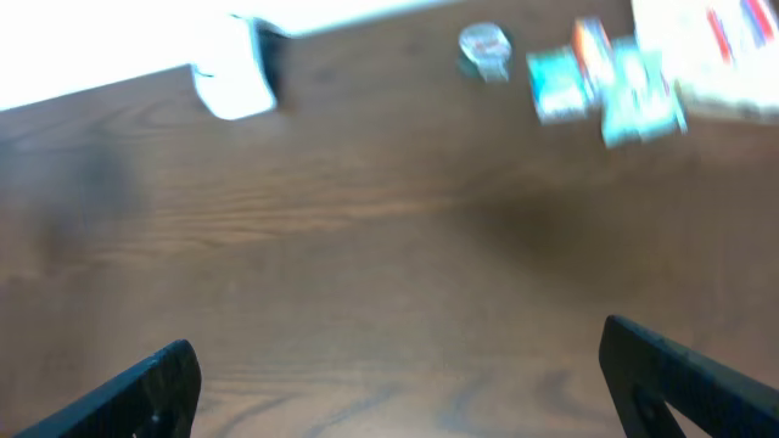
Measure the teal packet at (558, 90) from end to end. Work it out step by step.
True size ≈ 8.4 cm
Endpoints: (551, 51), (564, 120)
Size in pixels = √((564 − 551)² + (120 − 51)²) = 70 px
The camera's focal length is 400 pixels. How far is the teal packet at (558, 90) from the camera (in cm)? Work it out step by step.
Depth = focal length × true size ÷ size in pixels = 400 × 8.4 ÷ 70 = 48.0 cm
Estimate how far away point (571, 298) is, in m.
0.378
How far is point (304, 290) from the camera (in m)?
0.442
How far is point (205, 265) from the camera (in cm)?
48.4
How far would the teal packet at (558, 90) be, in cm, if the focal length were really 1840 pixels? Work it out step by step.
Depth = focal length × true size ÷ size in pixels = 1840 × 8.4 ÷ 70 = 220.8 cm
